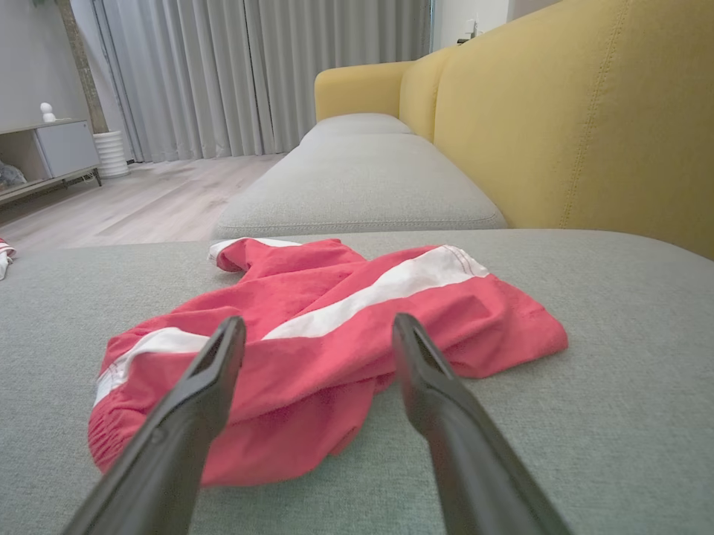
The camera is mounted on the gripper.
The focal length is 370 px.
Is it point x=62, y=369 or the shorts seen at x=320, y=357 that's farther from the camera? My answer is point x=62, y=369.
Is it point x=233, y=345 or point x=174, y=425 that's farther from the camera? My answer is point x=233, y=345.
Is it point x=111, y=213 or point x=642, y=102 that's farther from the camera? My answer is point x=111, y=213.
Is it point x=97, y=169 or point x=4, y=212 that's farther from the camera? My answer is point x=97, y=169.
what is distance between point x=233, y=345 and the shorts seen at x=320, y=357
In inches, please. 3.5 inches or so.
